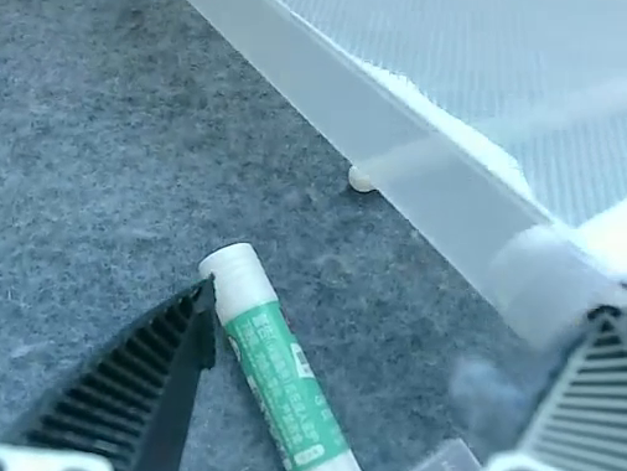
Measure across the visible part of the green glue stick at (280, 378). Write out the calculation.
Actual span ≈ 1.9 cm
Edge pixels: (253, 392), (308, 365)
Apparent span = √((308 − 253)² + (392 − 365)²) = 61 px
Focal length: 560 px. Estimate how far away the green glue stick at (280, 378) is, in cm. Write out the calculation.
Distance from the camera = focal length × actual span ÷ apparent span = 560 × 1.9 ÷ 61 = 17.4 cm
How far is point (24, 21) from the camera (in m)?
0.244
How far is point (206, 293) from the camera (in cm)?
12.8
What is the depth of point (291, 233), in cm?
20.0
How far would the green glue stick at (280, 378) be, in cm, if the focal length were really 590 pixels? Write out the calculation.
Distance from the camera = focal length × actual span ÷ apparent span = 590 × 1.9 ÷ 61 = 18.4 cm
